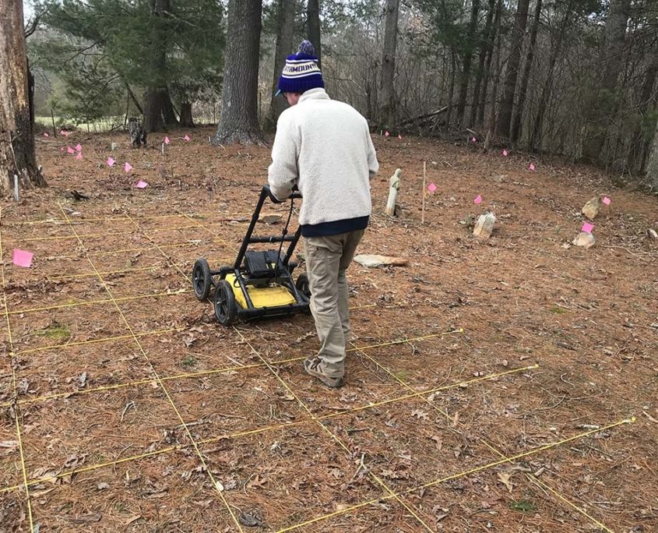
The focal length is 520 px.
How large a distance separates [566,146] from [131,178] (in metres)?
9.79

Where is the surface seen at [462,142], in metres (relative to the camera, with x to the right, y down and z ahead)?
(3.95, -3.68, 15.39)

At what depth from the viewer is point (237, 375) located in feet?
9.88

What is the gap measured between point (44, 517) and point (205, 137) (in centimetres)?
1267

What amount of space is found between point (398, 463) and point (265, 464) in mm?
607

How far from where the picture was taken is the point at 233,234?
5.75 metres

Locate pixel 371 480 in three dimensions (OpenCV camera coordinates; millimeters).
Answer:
(183, 933, 2264)

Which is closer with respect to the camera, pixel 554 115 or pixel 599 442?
pixel 599 442

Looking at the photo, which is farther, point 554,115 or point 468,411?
point 554,115

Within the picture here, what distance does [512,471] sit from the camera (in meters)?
2.38

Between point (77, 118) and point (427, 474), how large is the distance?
619 inches

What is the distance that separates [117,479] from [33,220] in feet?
14.3

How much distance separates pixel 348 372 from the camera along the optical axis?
3.14 m

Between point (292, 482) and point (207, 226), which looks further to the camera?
point (207, 226)

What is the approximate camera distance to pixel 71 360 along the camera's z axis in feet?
9.87

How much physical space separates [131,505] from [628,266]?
5615mm

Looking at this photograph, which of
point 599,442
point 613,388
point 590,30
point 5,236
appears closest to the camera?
point 599,442

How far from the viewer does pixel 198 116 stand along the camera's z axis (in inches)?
767

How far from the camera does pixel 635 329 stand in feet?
13.4

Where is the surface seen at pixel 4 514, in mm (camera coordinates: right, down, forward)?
(-1204, 920, 1924)

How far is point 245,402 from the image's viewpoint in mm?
2760

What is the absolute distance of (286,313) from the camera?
11.8 ft

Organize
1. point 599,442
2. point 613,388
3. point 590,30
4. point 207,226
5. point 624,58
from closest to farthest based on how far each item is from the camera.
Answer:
point 599,442 < point 613,388 < point 207,226 < point 624,58 < point 590,30
